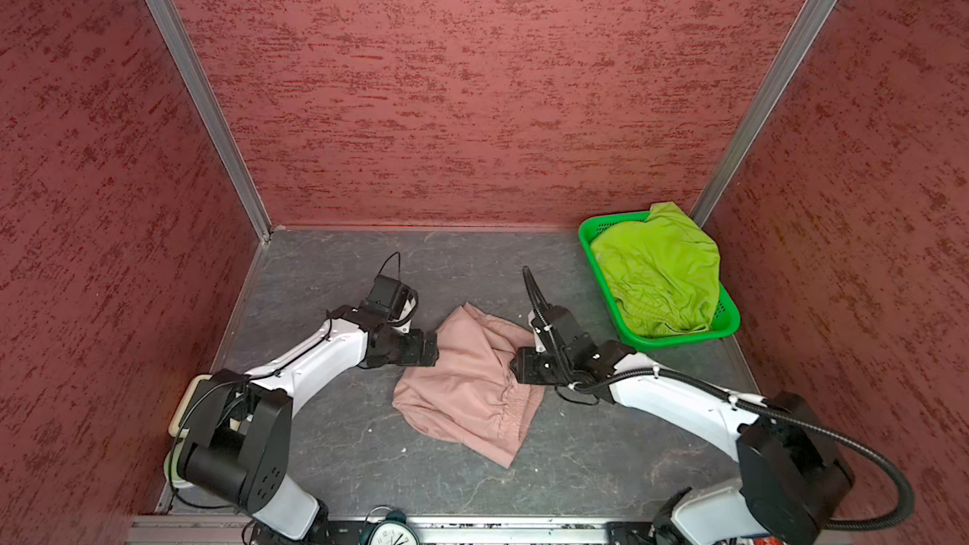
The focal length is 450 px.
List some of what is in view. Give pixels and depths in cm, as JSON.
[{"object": "lime green shorts", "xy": [661, 272], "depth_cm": 108.9}]
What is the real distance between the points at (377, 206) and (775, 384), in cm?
102.6
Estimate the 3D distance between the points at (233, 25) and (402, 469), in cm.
90.6
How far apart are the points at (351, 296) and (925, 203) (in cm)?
105.4
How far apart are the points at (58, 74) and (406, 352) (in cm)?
65.7
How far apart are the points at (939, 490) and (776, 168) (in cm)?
61.8
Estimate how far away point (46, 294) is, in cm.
60.6
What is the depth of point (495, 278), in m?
1.13
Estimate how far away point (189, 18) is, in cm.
85.0
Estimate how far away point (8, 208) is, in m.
0.55
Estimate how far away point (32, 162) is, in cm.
58.5
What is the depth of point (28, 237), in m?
0.58
